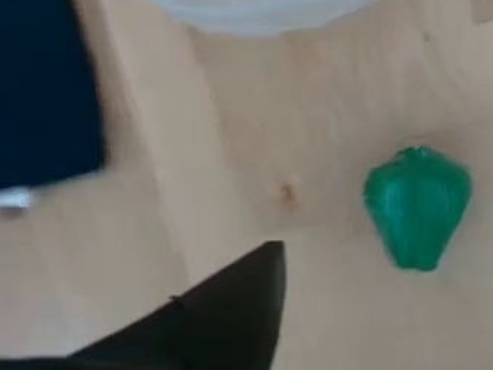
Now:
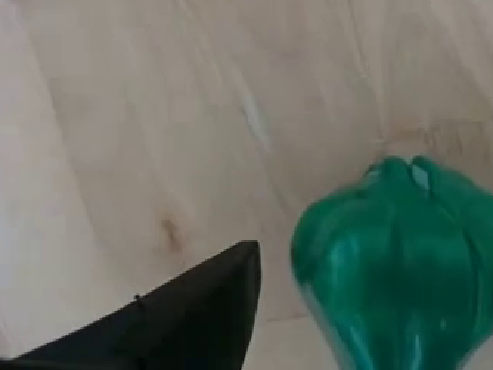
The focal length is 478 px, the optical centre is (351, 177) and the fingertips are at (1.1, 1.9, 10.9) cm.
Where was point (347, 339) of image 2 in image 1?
[392, 230]
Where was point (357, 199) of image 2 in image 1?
[394, 166]
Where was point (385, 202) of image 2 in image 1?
[409, 165]
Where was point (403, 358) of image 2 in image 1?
[417, 240]
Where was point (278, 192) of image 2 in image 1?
[345, 167]
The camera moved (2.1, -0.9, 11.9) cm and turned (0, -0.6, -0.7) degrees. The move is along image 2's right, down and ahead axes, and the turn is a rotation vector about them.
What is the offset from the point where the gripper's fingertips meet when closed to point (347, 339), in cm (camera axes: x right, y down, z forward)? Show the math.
Same point in image 1: (392, 230)
Lens distortion: small
With the camera's turn undone = (392, 230) rotated by (0, 0.6, 0.7) degrees = (396, 231)
Shift in y = 231 − 339 = -108 px
Pixels from centre = 231 − 177 = 54 px
Depth = (focal length × move down − pixels from centre × move ahead) ÷ shift = (478 × (-0.9) − 54 × 11.9) ÷ (-108) = (-430.2 − 642.6) ÷ (-108) = -1072.8 ÷ (-108) = 9.9 cm
Right of the camera = (x − centre x) × depth ÷ focal length = (347 − 351) × 9.9 ÷ 478 = -0.1 cm
Down from the camera = (y − centre y) × depth ÷ focal length = (339 − 177) × 9.9 ÷ 478 = 3.4 cm
From the fingertips = (right, down, depth) − fingertips = (-0.1, 3.4, 9.9) − (1.1, 1.9, 10.9) = (-1.2, 1.5, -1.0) cm
Between the fingers? maybe
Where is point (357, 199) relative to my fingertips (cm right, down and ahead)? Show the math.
Same point in image 1: (394, 166)
Lens distortion: small
With the camera's turn undone = (394, 166) rotated by (0, 0.6, 0.7) degrees = (399, 167)
Shift in x = 399 − 357 = 42 px
Pixels from centre = 399 − 351 = 48 px
Depth = (focal length × move right − pixels from centre × move ahead) ÷ shift = (478 × 2.1 − 48 × 11.9) ÷ 42 = (1003.8 − 571.2) ÷ 42 = 432.6 ÷ 42 = 10.3 cm
Right of the camera = (x − centre x) × depth ÷ focal length = (357 − 351) × 10.3 ÷ 478 = 0.1 cm
Down from the camera = (y − centre y) × depth ÷ focal length = (199 − 177) × 10.3 ÷ 478 = 0.5 cm
From the fingertips = (right, down, depth) − fingertips = (0.1, 0.5, 10.3) − (1.1, 1.9, 10.9) = (-1.0, -1.4, -0.6) cm
Between the fingers? maybe
